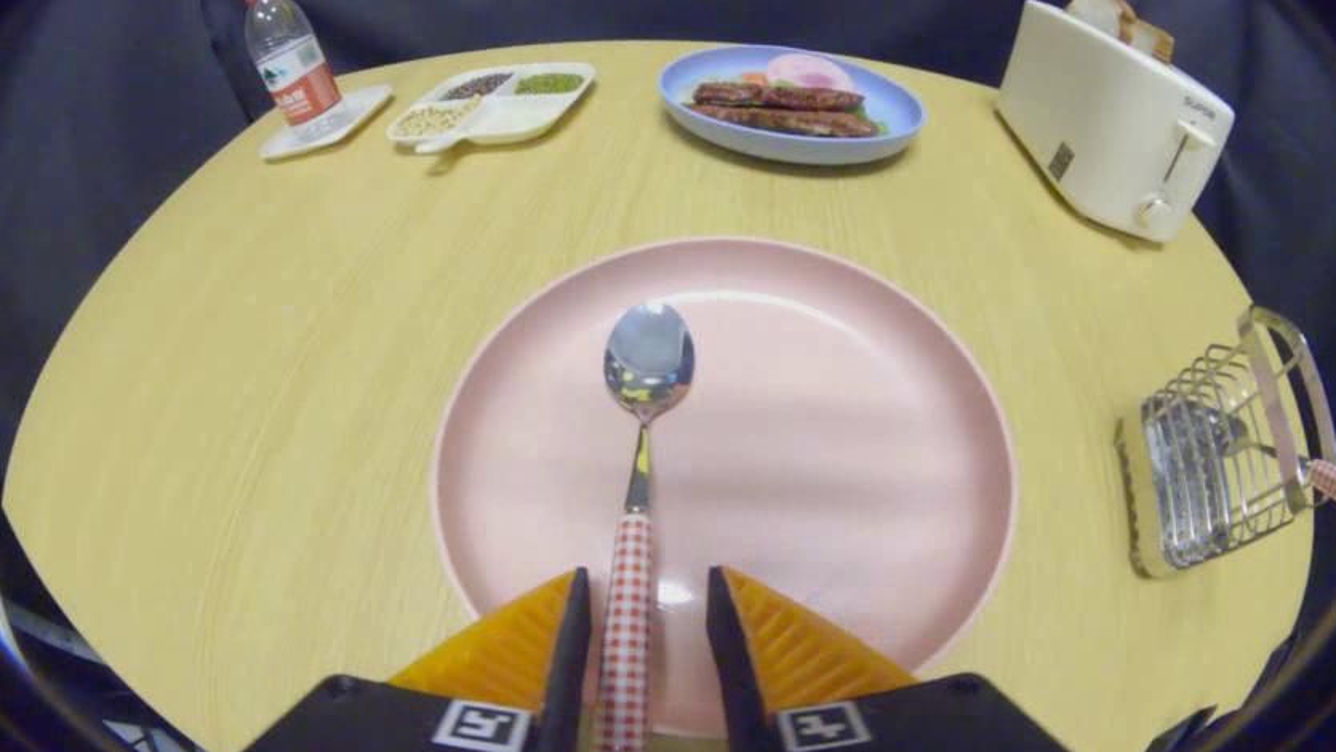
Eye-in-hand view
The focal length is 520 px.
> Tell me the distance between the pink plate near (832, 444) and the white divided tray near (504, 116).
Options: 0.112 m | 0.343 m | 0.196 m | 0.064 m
0.343 m
